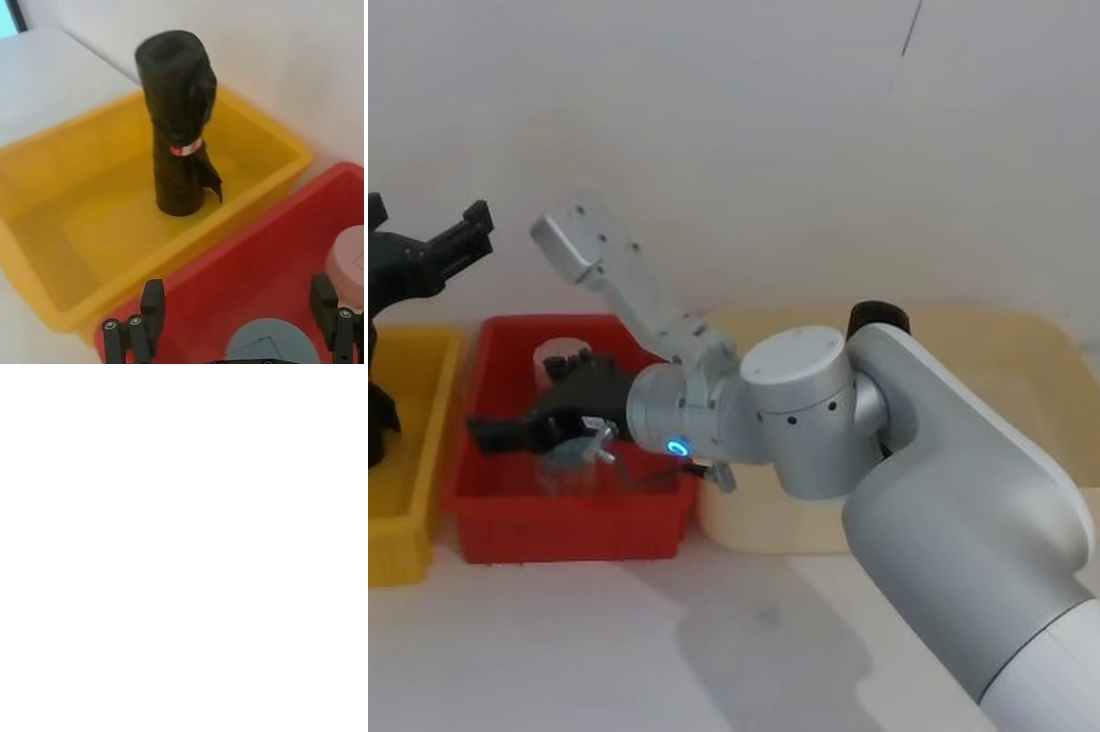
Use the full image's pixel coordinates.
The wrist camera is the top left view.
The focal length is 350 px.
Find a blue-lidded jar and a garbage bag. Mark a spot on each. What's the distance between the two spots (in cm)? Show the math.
Blue-lidded jar: at (275, 340), depth ~ 18.4 cm
Garbage bag: at (179, 124), depth ~ 24.4 cm
Offset across the image ~ 14.2 cm
Depth offset = 24.4 - 18.4 = 6.0 cm
Total distance = sqrt(offset across the image**2 + depth offset**2) = sqrt(14.2**2 + 6.0**2) = 15.4 cm
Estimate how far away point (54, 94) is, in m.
0.46
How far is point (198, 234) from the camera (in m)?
0.24
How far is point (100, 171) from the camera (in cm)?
36.0
